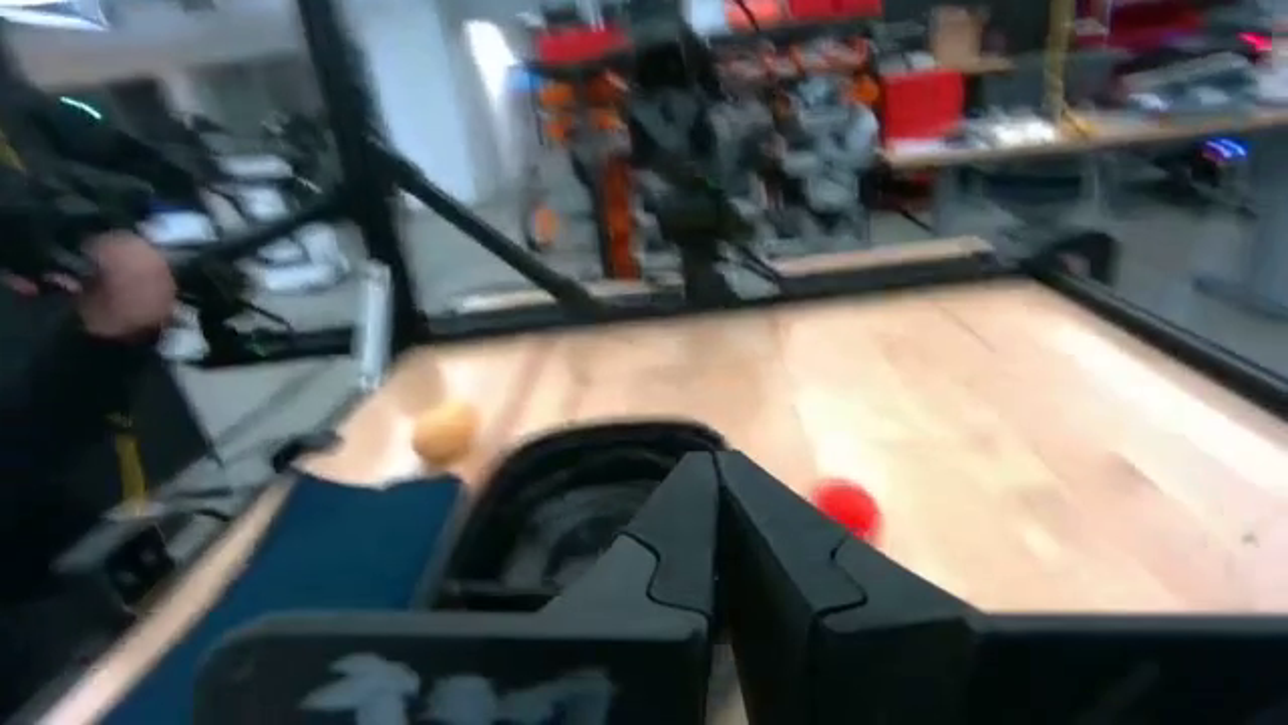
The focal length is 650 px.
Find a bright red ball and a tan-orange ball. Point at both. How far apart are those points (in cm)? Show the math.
Bright red ball: pixel (842, 500), depth ≈ 35.8 cm
Tan-orange ball: pixel (445, 429), depth ≈ 50.6 cm
Difference in the image plane ≈ 26.4 cm
Depth difference = 50.6 − 35.8 = 14.8 cm
Straight-line distance = √(difference in the image plane² + depth difference²) = √(26.4² + 14.8²) = 30.3 cm
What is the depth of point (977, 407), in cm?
48.0
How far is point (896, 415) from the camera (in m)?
0.484
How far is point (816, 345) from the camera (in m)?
0.624
